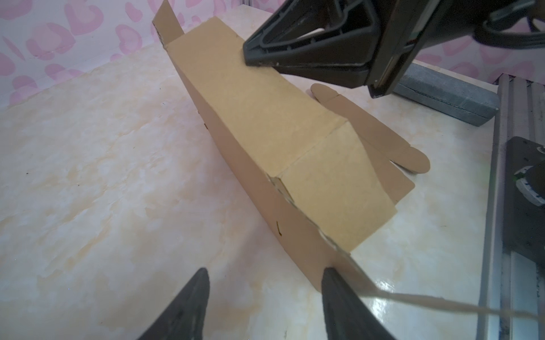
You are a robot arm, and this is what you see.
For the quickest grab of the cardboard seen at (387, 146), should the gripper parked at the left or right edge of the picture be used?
right
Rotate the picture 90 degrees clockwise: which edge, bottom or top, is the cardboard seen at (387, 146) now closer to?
bottom
